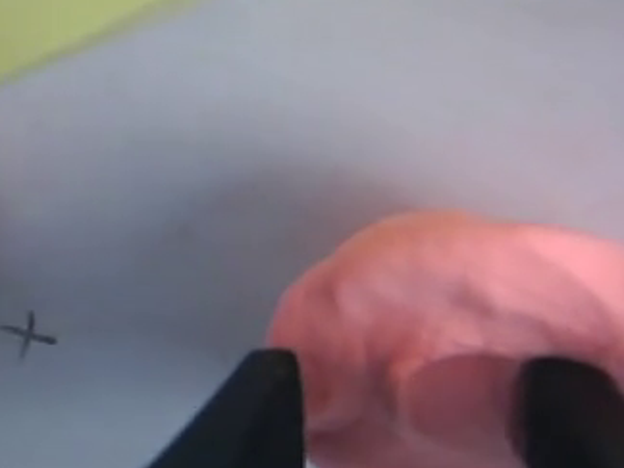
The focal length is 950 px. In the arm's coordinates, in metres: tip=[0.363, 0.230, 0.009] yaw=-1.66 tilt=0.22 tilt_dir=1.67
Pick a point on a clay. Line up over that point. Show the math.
Clay: pixel (567, 311)
Going straight down, the gripper lands at: (421, 421)
Gap right in the picture ≈ 0.017 m
Gap up in the picture ≈ 0.018 m
Picture right, in the arm's axes = (cos(yaw), sin(yaw)) = (cos(-1.66), sin(-1.66)) = (-0.089, -0.996)
Picture up, in the arm's axes = (-sin(yaw), cos(yaw)) = (0.996, -0.089)
Move = gap right × picture right + gap up × picture up = 0.017 × (-0.089, -0.996) + 0.018 × (0.996, -0.089) = (0.016, -0.019) m
New position = tip + move = (0.363, 0.230) + (0.016, -0.019) = (0.379, 0.211) m
Length of the move = √(0.016² + (-0.019)²) = 0.025 m
Lined up already (within 0.02 m)? 0.025 ≥ 0.02, so no
